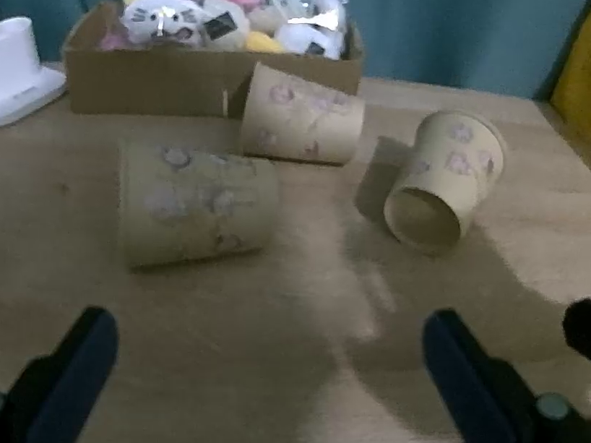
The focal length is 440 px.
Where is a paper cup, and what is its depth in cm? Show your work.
Pixel: (303, 121)
Edges: (245, 107), (360, 133)
Apparent span = sqrt((360 - 245)^2 + (133 - 107)^2) = 118 px
Real span ≈ 8.1 cm
Depth = focal length * real span / apparent span = 440 * 8.1 / 118 = 30.2 cm
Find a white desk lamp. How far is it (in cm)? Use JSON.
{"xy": [6, 82], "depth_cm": 37.1}
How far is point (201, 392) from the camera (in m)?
0.194
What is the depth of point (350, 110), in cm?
30.4
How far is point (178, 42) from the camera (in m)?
0.331
